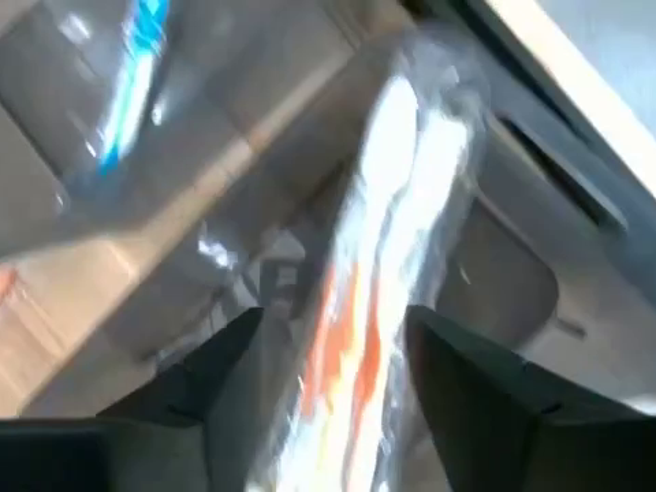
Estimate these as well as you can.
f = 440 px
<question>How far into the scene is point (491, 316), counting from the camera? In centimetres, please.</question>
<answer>It's about 20.5 centimetres away.</answer>
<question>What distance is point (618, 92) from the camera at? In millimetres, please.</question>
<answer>Looks like 198 millimetres.</answer>
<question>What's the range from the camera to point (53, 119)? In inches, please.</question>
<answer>Somewhere near 8.3 inches.</answer>
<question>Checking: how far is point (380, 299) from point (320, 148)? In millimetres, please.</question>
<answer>Around 90 millimetres.</answer>
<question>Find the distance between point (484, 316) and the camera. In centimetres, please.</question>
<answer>Close to 20.5 centimetres.</answer>
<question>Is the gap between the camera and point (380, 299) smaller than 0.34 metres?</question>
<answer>Yes</answer>
